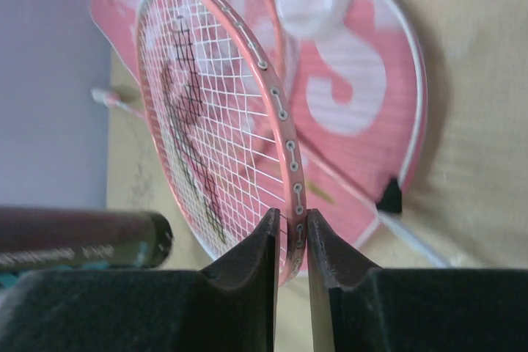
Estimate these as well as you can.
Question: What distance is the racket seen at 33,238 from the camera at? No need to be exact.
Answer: 237 millimetres.

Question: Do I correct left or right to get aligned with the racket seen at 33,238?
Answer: Left.

